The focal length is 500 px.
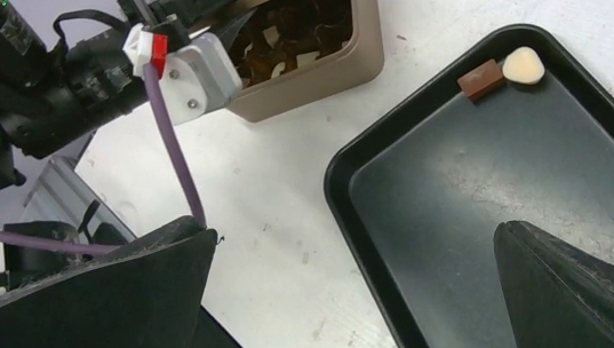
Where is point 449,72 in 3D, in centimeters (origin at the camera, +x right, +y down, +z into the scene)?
(12.7, -9.0, 42.8)

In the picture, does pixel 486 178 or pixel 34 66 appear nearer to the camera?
pixel 34 66

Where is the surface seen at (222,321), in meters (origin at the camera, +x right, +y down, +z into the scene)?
(-0.085, 0.150, 0.522)

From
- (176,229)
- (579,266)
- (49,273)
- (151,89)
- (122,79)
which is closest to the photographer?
(579,266)

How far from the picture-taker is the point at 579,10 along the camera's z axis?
1.307 feet

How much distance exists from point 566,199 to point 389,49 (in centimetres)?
23.2

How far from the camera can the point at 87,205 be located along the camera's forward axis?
0.71m

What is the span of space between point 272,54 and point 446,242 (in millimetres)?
280

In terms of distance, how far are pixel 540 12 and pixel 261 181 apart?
0.32 meters

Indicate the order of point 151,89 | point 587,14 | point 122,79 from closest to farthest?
point 151,89 → point 122,79 → point 587,14

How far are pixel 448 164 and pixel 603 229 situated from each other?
0.442ft

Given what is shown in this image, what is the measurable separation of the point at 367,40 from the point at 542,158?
0.634ft

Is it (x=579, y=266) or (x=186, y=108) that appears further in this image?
(x=186, y=108)

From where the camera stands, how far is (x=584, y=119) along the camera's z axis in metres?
0.37

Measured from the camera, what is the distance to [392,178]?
455 millimetres

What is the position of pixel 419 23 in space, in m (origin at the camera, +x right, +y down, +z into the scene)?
(0.113, -0.152, 0.489)

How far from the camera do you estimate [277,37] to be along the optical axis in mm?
543

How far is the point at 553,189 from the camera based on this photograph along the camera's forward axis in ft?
1.22

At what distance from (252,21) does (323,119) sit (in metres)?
0.14

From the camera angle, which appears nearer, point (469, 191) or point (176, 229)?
point (176, 229)

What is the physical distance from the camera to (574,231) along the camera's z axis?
35.2 cm

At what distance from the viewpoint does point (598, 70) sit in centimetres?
37.6

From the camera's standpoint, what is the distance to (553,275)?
102 millimetres
